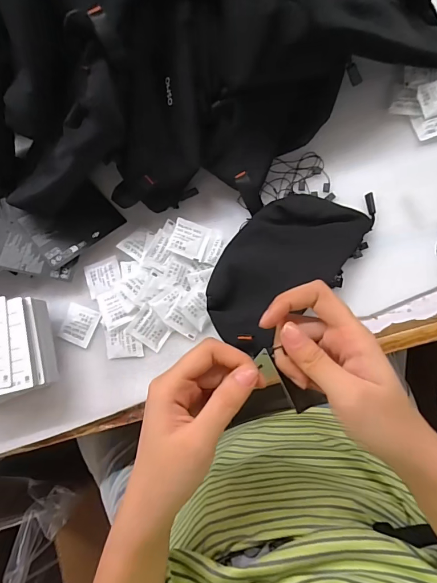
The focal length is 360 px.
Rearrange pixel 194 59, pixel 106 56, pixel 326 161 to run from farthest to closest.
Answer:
pixel 326 161 > pixel 194 59 > pixel 106 56

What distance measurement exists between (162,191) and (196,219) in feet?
0.170

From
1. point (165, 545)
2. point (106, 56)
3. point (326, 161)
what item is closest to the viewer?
point (165, 545)

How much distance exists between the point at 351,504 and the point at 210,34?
0.472 metres

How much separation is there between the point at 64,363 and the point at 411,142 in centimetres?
46.4

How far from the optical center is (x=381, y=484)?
34.1 cm

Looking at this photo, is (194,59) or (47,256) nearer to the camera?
(194,59)

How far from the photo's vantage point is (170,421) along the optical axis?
227 mm

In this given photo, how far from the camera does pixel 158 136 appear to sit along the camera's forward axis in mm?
381

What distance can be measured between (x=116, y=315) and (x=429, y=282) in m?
0.331

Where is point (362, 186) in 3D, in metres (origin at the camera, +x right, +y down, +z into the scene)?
(0.159, -0.115, 0.401)

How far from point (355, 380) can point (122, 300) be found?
0.870ft

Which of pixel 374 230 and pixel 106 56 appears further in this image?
pixel 374 230

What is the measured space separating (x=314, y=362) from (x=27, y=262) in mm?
341

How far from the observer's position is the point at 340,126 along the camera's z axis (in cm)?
42.0

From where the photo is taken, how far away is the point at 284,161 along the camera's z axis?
1.382 feet

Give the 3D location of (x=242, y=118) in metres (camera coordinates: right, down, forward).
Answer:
(0.026, -0.185, 0.388)

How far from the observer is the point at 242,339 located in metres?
0.329

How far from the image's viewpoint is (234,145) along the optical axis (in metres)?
0.393

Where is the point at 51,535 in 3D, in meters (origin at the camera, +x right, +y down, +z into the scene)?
(-0.249, 0.363, 0.542)

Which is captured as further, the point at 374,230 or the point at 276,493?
the point at 374,230

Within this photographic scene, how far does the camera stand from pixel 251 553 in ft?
0.920

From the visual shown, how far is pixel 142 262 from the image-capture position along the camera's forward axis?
40.1cm
